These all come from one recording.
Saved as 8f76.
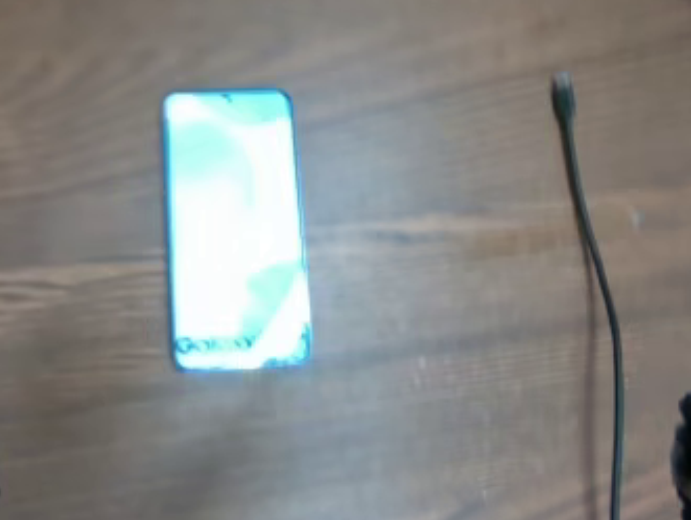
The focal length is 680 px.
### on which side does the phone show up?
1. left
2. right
1

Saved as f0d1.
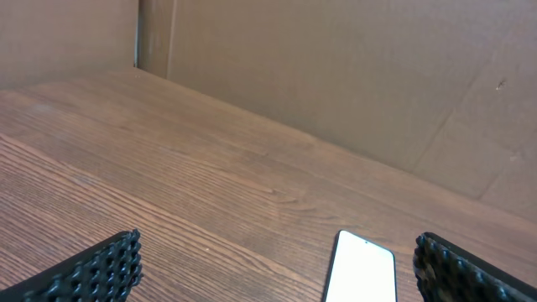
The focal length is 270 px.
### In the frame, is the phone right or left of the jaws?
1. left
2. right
2

